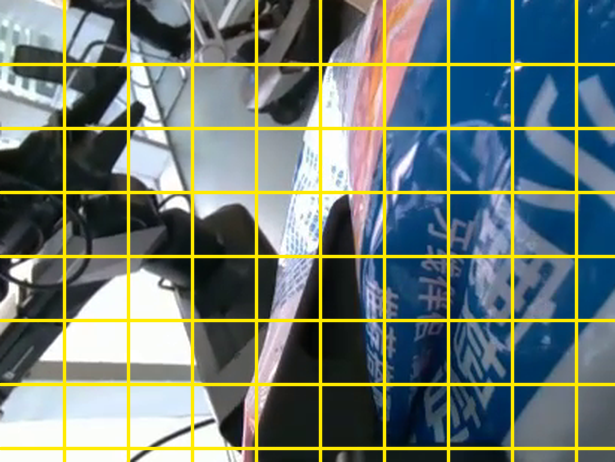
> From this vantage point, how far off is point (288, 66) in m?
1.94m
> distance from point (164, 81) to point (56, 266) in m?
3.35m
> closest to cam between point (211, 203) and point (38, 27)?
point (211, 203)
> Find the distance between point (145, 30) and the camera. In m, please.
3.09m
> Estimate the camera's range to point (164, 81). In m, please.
3.56m
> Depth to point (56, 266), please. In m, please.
0.49m
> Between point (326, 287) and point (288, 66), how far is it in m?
1.96m
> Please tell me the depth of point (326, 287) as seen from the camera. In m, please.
0.09m
